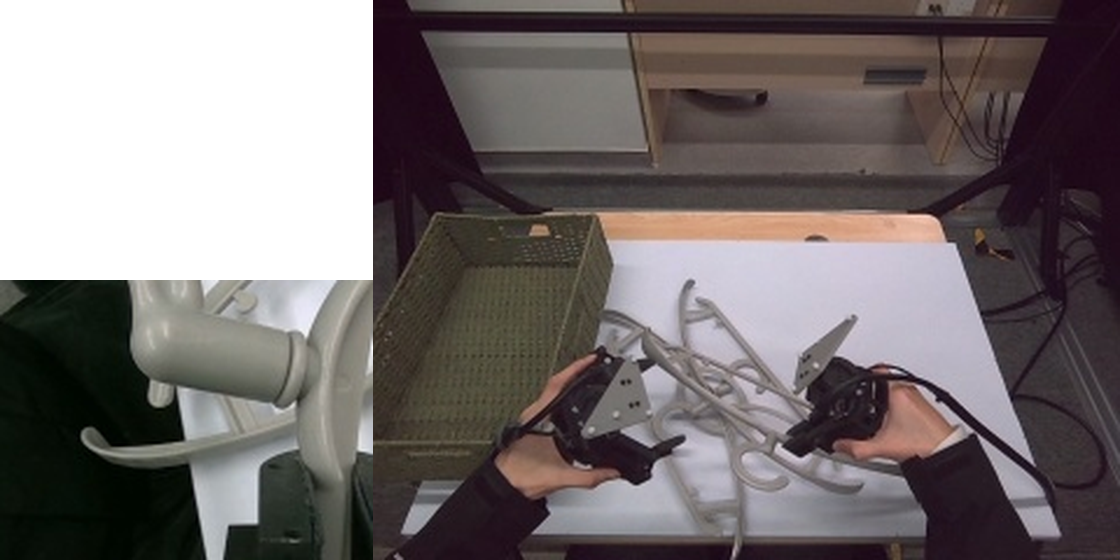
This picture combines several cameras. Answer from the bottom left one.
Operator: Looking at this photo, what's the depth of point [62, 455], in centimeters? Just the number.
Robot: 32.5
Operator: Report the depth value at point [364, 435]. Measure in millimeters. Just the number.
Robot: 216
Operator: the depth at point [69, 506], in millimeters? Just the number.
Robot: 317
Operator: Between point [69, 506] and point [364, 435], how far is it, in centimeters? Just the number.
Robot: 17.8
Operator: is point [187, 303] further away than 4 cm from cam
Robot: yes
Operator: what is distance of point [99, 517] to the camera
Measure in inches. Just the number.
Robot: 12.9
